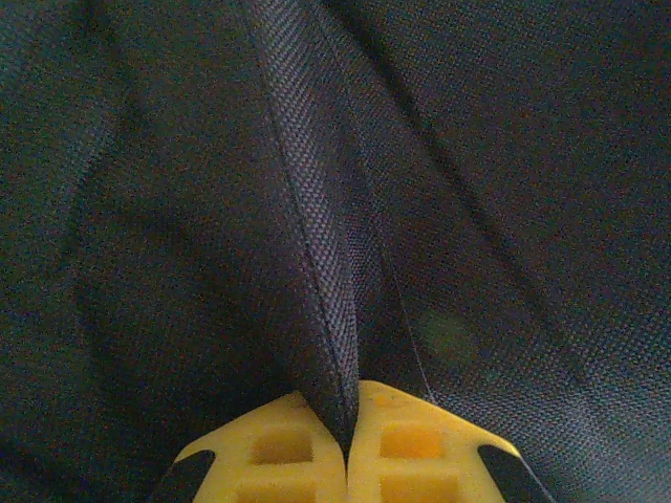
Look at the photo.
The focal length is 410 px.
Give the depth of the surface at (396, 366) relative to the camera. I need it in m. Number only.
0.107

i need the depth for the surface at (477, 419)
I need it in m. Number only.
0.109

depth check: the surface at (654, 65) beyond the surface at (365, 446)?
yep

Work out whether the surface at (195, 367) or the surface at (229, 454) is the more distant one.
surface at (195, 367)

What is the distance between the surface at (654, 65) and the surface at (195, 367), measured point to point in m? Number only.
0.134

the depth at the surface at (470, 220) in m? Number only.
0.108

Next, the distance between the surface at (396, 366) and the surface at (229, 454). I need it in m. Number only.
0.054

